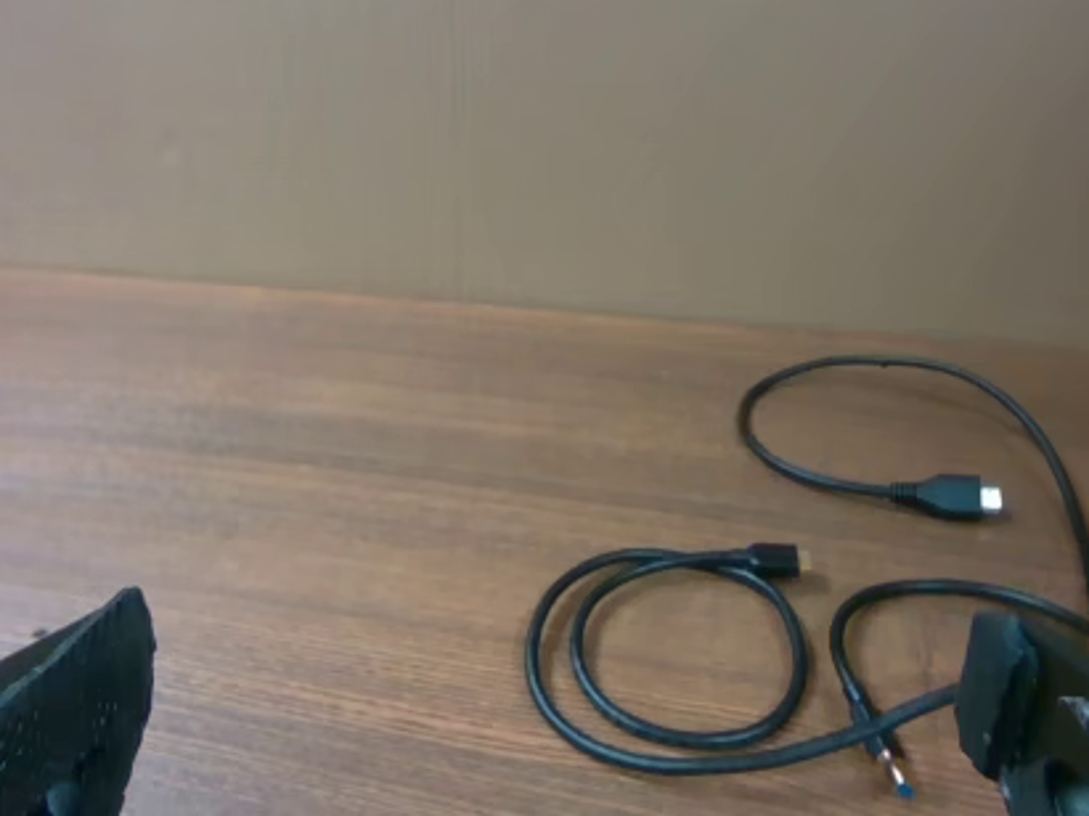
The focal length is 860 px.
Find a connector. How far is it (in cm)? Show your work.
Pixel: (952, 496)
Edges: (894, 498), (1002, 498)
Span in pixels = 1002 - 894 = 108 px
Physical span ≈ 5.1 cm
Depth = focal length × physical span / span in pixels = 860 × 5.1 / 108 = 40.6 cm
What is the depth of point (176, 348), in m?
0.584
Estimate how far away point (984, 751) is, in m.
0.097
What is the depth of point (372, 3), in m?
0.582
